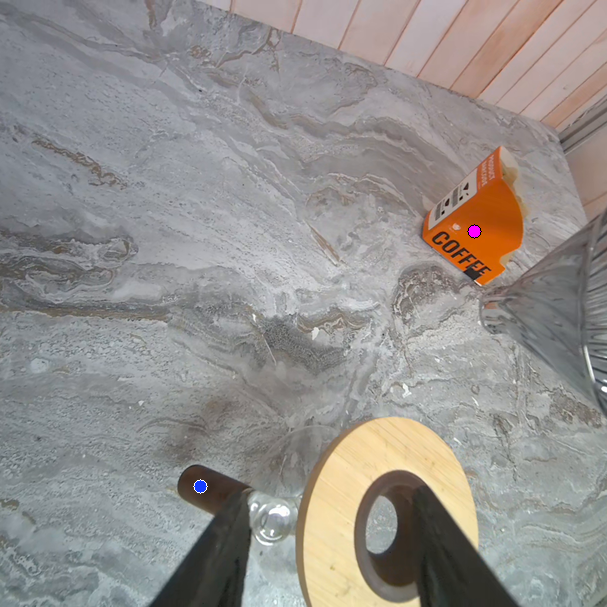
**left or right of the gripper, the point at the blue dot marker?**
Should be left.

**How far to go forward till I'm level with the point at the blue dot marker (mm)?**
Approximately 86 mm.

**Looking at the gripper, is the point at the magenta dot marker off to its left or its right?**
It's right for the point at the magenta dot marker.

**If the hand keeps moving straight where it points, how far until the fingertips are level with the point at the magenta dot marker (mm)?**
341 mm in the pointing direction.

